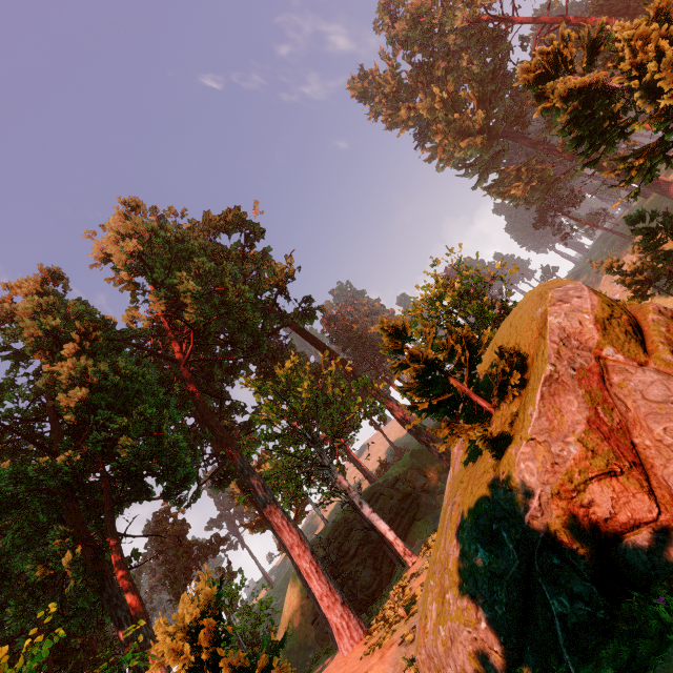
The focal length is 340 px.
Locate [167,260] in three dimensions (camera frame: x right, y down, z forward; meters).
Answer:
(-14.99, -6.77, 29.89)

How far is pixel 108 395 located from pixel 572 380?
68.9 feet

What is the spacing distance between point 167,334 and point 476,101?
193 feet

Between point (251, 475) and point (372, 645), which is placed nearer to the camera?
point (372, 645)

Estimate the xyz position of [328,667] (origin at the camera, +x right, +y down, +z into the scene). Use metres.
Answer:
(-0.35, 14.63, 14.88)

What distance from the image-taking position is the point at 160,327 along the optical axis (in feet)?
101

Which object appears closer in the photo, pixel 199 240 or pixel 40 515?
pixel 40 515

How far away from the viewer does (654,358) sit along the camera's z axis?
612cm

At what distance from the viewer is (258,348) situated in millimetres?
29953

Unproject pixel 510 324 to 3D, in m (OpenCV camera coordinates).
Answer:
(4.99, -0.35, 9.65)

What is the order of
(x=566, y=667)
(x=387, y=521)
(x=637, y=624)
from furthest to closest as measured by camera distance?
(x=387, y=521) → (x=566, y=667) → (x=637, y=624)

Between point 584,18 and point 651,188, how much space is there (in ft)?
83.6

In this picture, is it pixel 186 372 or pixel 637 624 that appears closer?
pixel 637 624

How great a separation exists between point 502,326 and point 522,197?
171 feet

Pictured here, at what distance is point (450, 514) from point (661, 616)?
4.23 meters

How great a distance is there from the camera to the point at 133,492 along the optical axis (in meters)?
19.2

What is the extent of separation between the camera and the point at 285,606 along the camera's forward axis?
3500cm

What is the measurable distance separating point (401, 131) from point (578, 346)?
75452 mm

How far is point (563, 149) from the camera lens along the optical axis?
48031mm

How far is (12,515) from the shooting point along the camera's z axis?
1548 cm

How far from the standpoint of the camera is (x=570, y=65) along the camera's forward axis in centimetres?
1639

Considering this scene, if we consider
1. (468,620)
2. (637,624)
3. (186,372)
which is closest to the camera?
(637,624)

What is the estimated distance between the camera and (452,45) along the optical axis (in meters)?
51.8
